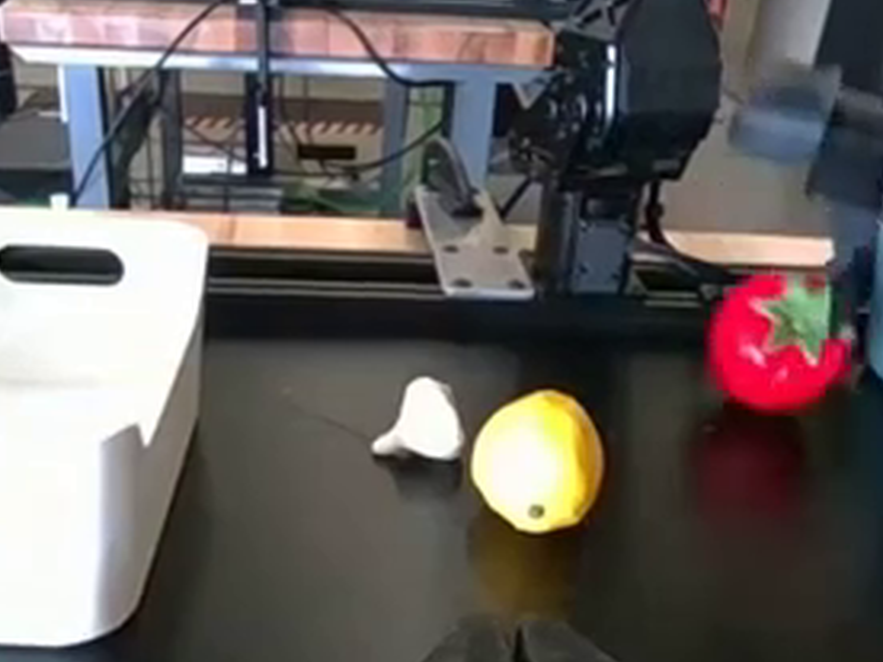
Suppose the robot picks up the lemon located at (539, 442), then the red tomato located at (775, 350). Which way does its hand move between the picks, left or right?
right
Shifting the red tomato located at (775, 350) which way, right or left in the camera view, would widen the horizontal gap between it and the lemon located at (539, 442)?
right
